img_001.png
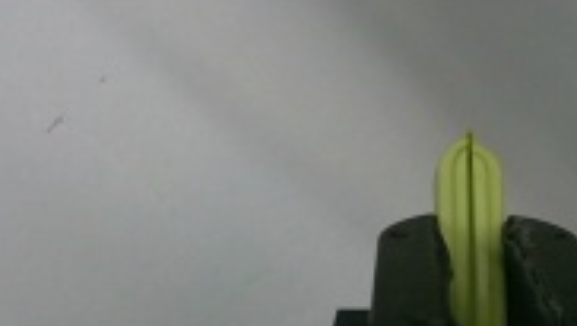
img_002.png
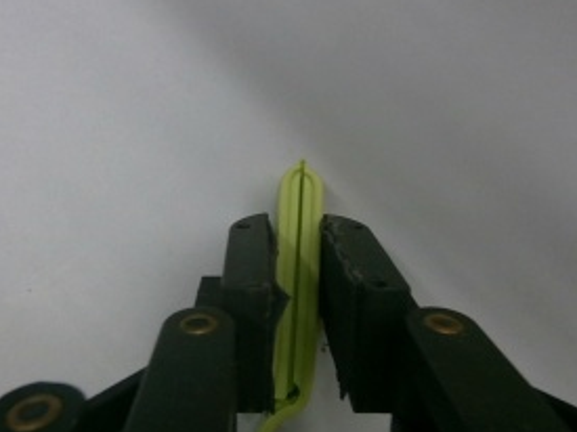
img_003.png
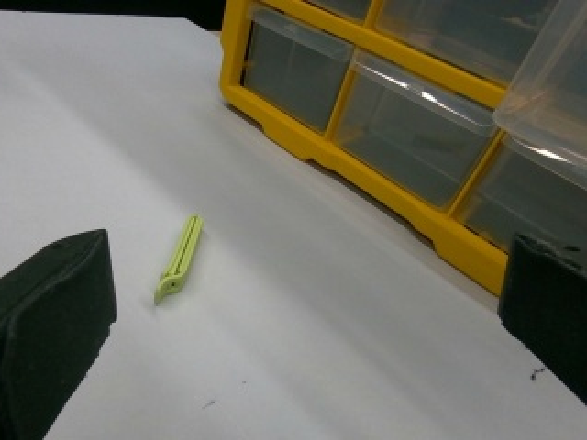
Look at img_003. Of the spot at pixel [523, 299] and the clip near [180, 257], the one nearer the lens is the spot at pixel [523, 299].
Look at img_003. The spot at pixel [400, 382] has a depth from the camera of 0.21 meters.
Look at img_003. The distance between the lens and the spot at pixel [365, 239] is 0.30 meters.
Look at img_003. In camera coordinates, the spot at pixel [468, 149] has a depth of 0.28 meters.
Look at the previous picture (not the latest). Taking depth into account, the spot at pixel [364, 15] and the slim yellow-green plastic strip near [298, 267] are 0.08 meters apart.
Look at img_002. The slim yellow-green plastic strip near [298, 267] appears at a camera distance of 0.09 meters.
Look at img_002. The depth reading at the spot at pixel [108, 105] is 0.12 meters.
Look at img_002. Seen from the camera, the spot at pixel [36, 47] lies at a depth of 0.12 meters.
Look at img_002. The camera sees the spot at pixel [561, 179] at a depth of 0.13 meters.
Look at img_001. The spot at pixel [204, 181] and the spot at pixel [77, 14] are 0.06 meters apart.
